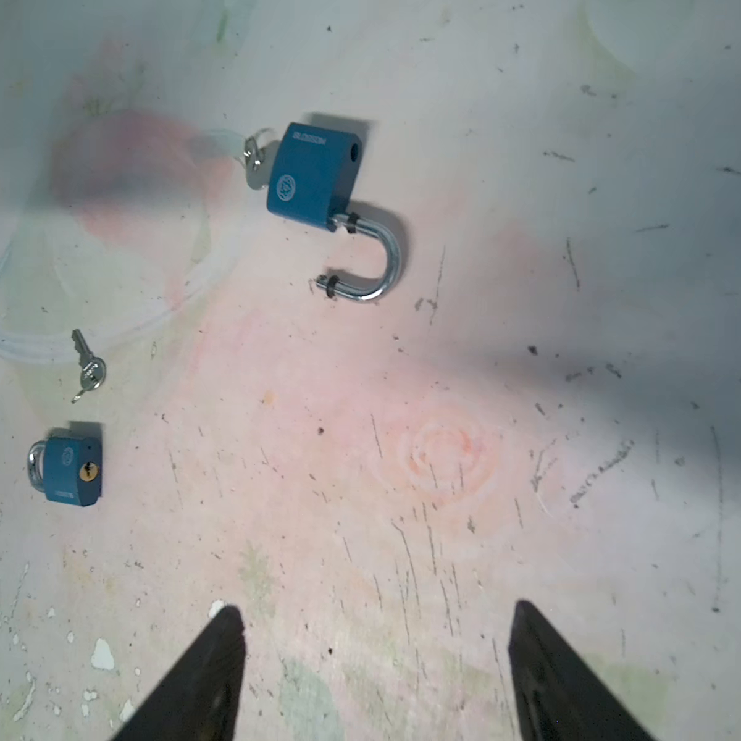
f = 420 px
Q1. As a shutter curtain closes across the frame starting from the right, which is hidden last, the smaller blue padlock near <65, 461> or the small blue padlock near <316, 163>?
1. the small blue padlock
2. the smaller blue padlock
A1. 2

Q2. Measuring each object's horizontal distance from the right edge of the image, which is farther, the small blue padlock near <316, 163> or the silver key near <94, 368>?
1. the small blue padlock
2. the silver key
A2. 2

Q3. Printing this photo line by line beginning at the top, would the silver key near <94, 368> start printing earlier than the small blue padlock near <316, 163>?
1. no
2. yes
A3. 1

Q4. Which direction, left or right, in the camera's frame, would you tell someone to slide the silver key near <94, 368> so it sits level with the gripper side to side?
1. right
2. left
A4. 1

